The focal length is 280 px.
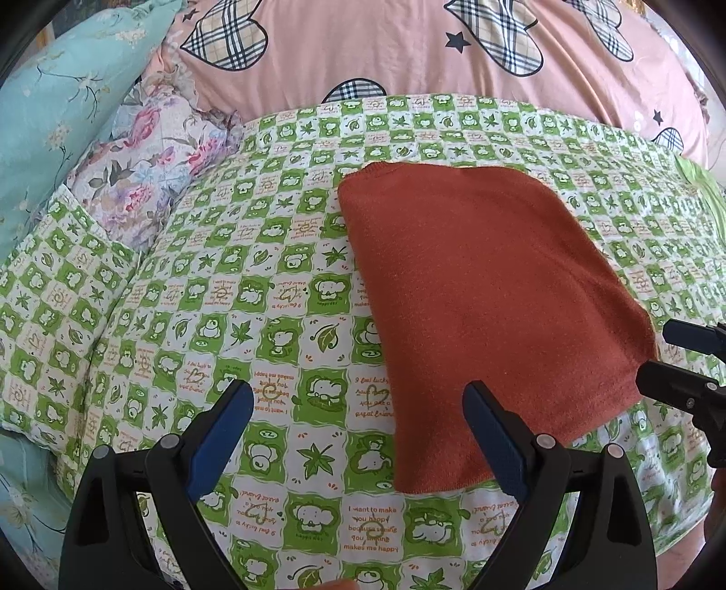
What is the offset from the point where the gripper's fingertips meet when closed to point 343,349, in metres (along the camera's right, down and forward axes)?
(-0.010, 0.000, 0.089)

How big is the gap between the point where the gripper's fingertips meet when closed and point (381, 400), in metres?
0.07

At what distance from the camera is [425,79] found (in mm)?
370

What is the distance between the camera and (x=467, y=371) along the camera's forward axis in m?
0.15

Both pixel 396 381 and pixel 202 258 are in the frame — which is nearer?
pixel 396 381

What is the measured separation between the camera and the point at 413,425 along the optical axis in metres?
0.14

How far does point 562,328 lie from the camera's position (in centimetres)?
16.0

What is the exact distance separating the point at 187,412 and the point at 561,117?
706 millimetres

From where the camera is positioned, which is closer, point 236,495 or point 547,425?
point 547,425

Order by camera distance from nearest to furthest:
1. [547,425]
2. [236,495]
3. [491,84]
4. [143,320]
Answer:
[547,425], [236,495], [143,320], [491,84]

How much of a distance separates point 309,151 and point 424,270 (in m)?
0.31

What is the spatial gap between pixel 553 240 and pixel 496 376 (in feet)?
0.49

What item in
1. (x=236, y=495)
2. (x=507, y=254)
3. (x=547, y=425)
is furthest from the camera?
(x=507, y=254)

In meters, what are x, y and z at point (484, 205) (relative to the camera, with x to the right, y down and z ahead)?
(0.125, -0.098, 0.243)

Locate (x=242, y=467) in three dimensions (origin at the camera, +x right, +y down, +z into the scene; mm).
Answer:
(-85, 121, 171)

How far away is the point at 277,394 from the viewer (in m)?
0.20

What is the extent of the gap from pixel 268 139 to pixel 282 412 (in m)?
0.47

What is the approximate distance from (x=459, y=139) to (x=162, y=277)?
47.9 centimetres

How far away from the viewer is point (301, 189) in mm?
352

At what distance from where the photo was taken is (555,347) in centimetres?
15.4

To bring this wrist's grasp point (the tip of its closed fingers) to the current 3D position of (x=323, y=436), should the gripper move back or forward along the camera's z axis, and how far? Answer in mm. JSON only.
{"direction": "forward", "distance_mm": 51}

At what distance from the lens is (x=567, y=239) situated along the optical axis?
0.20 meters

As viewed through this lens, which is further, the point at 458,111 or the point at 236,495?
the point at 458,111

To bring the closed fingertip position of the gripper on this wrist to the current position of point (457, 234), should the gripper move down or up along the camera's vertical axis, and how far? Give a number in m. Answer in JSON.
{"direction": "up", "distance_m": 0.094}

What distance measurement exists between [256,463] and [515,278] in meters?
0.24

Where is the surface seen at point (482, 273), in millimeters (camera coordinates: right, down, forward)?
(94, -23, 194)

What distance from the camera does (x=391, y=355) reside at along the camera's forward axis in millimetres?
169
